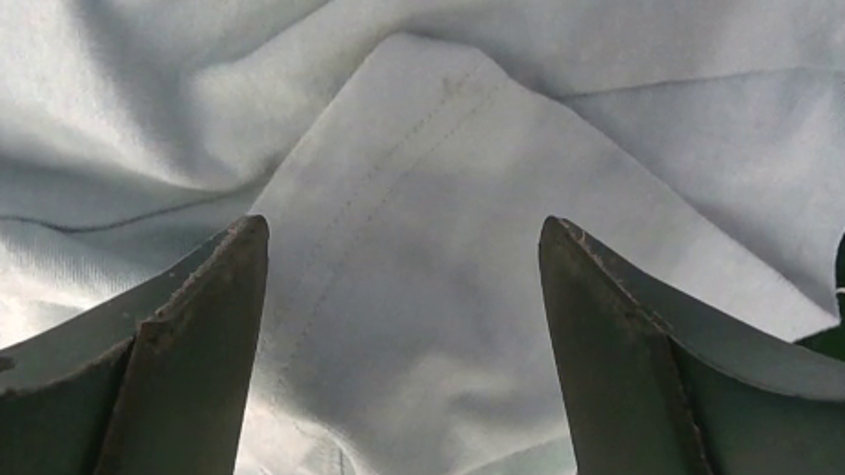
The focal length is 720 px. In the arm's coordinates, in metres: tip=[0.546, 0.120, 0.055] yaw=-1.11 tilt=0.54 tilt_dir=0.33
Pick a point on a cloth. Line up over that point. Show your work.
Cloth: at (137, 8)
Where the gripper would land: (397, 207)
Error right in the picture ~ -0.055 m
Error up in the picture ~ 0.044 m
Picture right, in the arm's axes = (cos(yaw), sin(yaw)) = (cos(-1.11), sin(-1.11)) = (0.445, -0.896)
Picture up, in the arm's axes = (-sin(yaw), cos(yaw)) = (0.896, 0.445)
Move = error right * picture right + error up * picture up = -0.055 * (0.445, -0.896) + 0.044 * (0.896, 0.445) = (0.015, 0.069) m
Target = tip + move = (0.546, 0.120) + (0.015, 0.069) = (0.561, 0.189) m
Length of the move = sqrt(0.015**2 + 0.069**2) = 0.071 m
Lined up to begin with (within 0.02 m)? 0.071 >= 0.02, so no
